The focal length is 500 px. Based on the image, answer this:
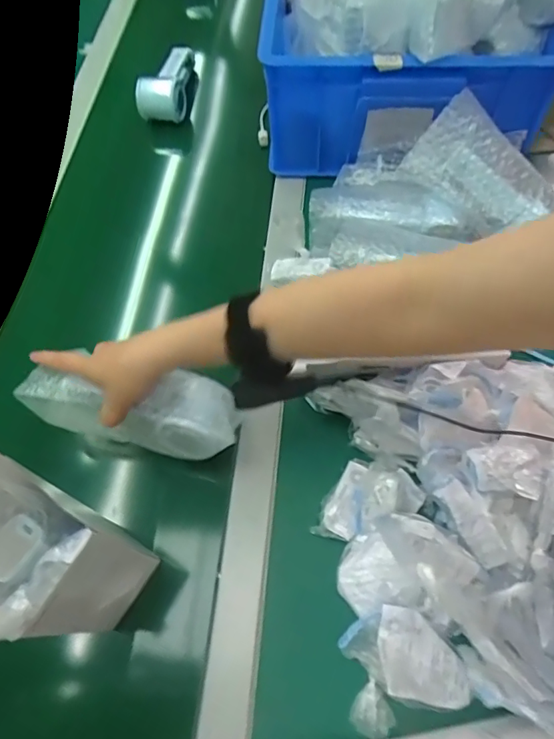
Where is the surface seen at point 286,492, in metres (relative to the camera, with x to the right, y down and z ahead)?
(0.009, 0.128, 0.518)

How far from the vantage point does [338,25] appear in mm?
565

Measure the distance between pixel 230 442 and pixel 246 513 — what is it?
10.1cm

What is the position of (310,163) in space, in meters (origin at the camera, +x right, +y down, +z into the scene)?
(0.043, -0.269, 0.648)

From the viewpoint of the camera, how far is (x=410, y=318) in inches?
12.45

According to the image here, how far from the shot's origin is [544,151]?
5.632ft

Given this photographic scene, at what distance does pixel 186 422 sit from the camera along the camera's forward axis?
0.444 meters

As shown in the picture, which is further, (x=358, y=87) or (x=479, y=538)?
(x=358, y=87)

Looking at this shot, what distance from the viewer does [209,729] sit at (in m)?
0.411

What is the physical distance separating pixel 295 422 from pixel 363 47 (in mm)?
408

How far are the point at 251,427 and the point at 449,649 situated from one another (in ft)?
0.850

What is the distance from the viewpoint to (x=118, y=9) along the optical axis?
89.9 cm

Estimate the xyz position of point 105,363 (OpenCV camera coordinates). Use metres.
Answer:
(-0.147, -0.005, 0.426)

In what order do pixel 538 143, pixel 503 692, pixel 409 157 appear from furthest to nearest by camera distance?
pixel 538 143, pixel 409 157, pixel 503 692

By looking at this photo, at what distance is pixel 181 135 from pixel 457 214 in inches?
17.79

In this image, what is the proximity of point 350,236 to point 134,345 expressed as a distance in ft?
0.895

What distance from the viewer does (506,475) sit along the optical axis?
41.2cm

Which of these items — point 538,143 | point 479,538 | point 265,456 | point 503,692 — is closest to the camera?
point 503,692

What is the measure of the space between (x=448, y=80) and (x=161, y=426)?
0.474 meters

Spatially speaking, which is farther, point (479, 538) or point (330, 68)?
point (330, 68)

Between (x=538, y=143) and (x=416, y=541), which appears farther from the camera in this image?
(x=538, y=143)

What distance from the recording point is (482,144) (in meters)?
0.543

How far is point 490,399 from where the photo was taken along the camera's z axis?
1.552ft
